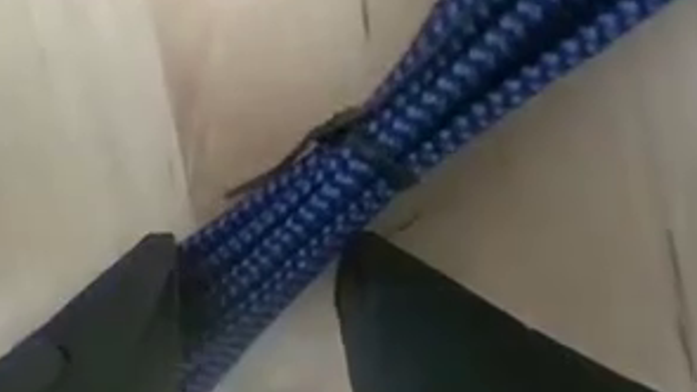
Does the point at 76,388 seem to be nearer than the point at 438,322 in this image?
Yes

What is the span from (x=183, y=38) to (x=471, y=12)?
3.7cm

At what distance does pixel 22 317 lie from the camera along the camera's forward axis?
4.52 inches

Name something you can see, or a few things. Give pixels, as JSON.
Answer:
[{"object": "black tie", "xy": [324, 140]}]

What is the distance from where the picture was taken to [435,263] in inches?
4.00

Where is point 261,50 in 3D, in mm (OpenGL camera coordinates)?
(-12, 19, -99)

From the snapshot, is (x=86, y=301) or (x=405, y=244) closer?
(x=86, y=301)

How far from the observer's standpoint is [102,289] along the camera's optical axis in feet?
0.265

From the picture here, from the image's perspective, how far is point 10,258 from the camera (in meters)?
0.113

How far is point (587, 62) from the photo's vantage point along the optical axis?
3.69 inches

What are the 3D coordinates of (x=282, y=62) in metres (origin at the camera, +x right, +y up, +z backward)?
(-0.009, 0.017, -0.099)

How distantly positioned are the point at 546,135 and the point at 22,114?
0.236ft

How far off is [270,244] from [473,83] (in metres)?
0.032

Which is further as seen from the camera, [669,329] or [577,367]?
[669,329]

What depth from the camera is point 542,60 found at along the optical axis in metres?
0.089

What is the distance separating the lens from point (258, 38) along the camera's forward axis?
0.324 feet

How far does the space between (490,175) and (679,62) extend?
24 mm

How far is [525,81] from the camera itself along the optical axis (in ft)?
0.294
